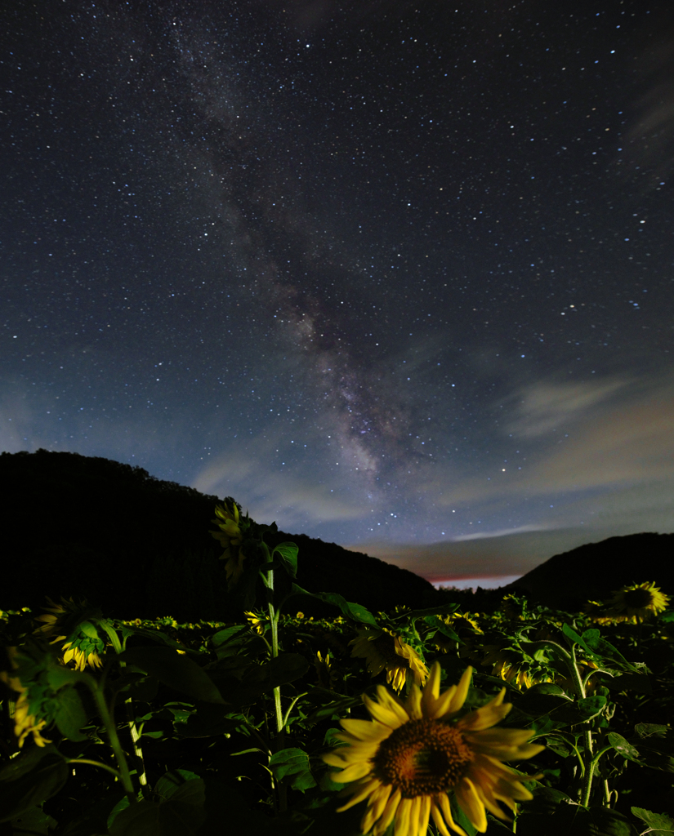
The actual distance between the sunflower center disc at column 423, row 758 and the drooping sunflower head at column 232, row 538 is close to 68 cm.
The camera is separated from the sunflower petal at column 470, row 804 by 55 cm.
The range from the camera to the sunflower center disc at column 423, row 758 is 57 cm.
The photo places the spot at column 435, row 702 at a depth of 56 cm.
